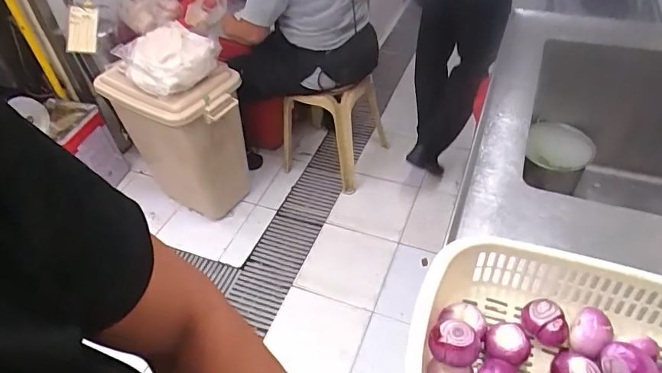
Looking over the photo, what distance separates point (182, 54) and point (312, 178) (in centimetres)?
78.3

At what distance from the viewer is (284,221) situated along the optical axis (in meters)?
1.846

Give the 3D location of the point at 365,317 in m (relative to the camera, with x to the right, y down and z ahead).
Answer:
(0.111, 0.427, 1.515)

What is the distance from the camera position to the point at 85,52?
1.673m

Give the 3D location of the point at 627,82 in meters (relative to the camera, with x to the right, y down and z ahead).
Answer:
(0.658, -0.232, 1.033)

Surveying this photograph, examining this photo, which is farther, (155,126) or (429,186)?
(429,186)

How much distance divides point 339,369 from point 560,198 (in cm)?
92.8

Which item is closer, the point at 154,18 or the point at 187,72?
the point at 187,72

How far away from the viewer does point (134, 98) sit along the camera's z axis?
145.4 centimetres

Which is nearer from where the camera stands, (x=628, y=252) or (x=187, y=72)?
(x=628, y=252)

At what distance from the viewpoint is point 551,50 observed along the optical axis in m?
0.986

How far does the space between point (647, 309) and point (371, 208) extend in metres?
1.292

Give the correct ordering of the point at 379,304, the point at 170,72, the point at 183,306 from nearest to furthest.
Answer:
the point at 183,306 → the point at 170,72 → the point at 379,304

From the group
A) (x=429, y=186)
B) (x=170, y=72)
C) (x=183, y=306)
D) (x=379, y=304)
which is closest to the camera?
(x=183, y=306)

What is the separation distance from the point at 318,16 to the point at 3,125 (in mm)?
1224

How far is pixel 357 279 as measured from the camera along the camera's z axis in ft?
5.318

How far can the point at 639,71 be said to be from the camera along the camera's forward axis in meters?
1.009

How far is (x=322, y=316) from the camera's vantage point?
1.541 metres

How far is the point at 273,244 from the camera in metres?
1.768

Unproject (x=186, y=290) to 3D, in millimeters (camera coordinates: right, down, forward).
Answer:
(-109, 79, 351)

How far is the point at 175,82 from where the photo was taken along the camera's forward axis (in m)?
1.353

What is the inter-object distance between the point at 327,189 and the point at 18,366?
1690 mm

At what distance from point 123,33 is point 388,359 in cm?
155.1
